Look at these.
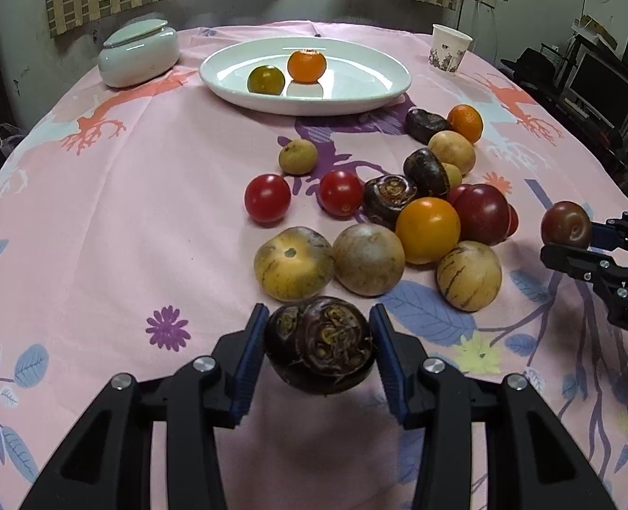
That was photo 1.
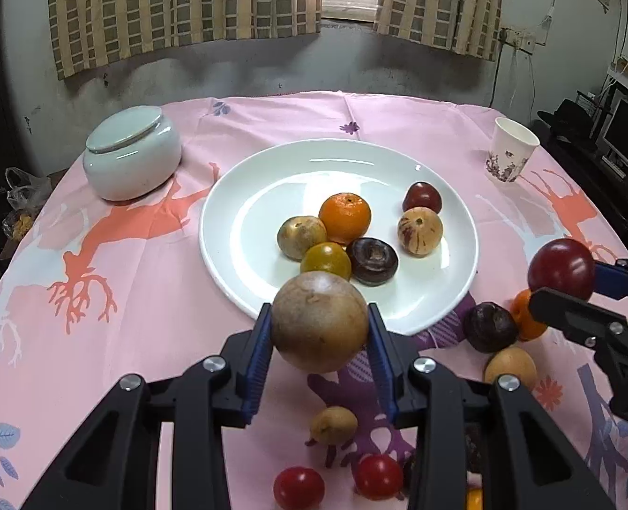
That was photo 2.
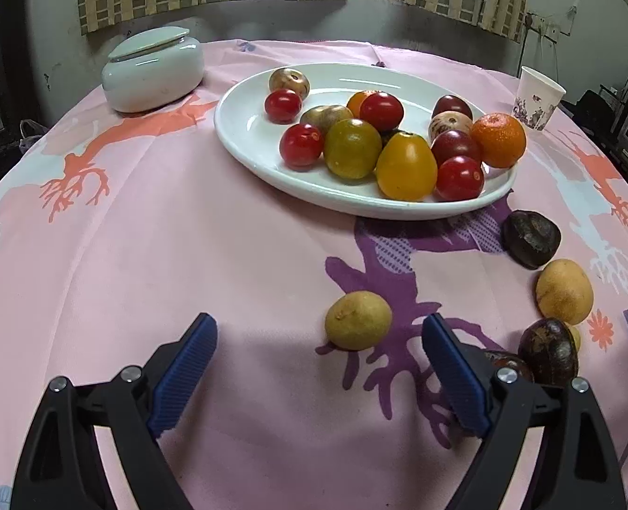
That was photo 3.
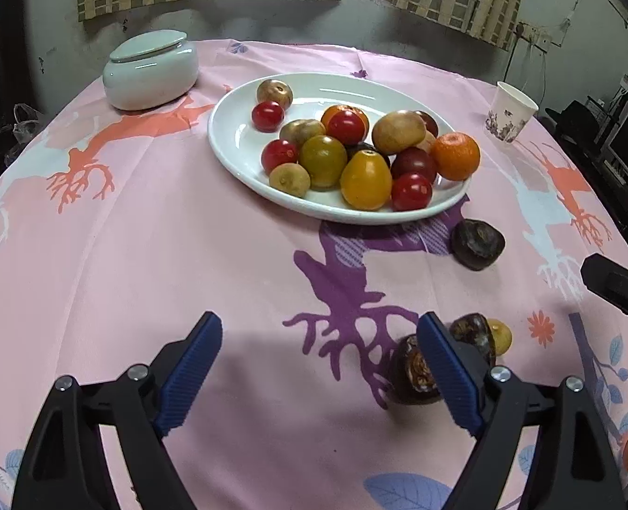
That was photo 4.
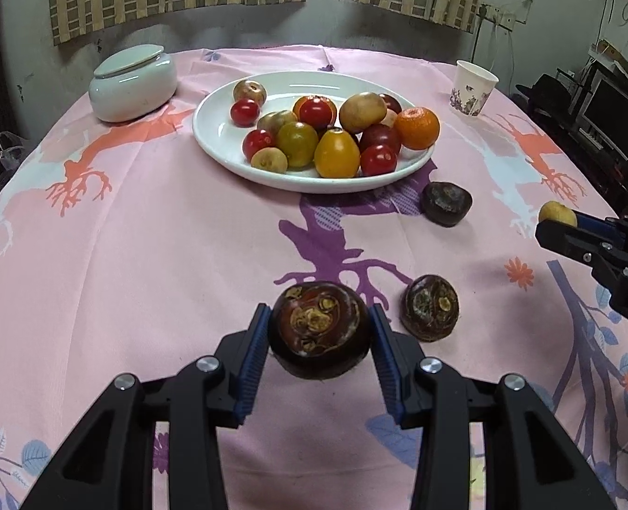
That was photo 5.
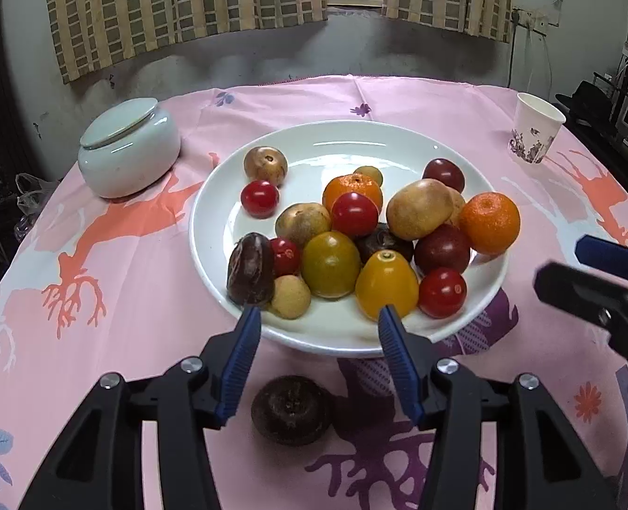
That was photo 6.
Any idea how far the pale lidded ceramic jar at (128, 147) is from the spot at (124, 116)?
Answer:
about 4.4cm
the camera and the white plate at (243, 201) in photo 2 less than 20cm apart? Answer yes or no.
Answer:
no
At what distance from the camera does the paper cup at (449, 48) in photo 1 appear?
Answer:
about 34.1cm
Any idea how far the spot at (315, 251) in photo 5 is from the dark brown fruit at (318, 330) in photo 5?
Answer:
about 10.4cm
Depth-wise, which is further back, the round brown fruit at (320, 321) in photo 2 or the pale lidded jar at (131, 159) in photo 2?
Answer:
the pale lidded jar
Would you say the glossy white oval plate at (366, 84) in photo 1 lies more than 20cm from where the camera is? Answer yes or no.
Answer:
yes
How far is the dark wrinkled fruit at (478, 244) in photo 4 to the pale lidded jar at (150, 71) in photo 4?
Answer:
about 38.4cm
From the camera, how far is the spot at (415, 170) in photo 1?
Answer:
about 18.4cm
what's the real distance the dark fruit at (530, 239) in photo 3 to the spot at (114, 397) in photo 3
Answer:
about 22.0cm
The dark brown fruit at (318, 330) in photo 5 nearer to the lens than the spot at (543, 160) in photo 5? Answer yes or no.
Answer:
yes
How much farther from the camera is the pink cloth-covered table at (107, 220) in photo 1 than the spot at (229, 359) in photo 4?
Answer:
2.3cm
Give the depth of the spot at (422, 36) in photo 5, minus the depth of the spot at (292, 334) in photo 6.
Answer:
66.2cm
